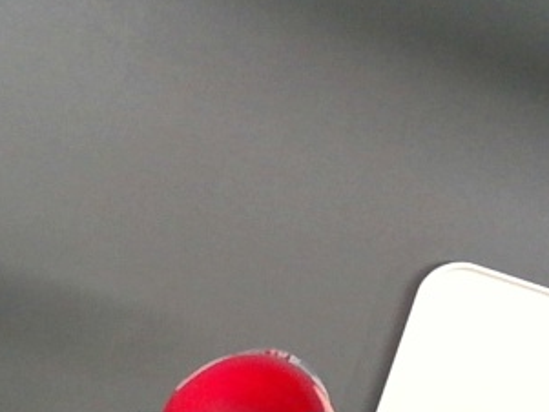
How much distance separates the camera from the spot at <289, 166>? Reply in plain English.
Around 0.549 m.
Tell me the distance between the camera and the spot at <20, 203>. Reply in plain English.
Somewhere near 0.556 m.
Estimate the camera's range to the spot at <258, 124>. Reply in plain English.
Around 0.547 m.
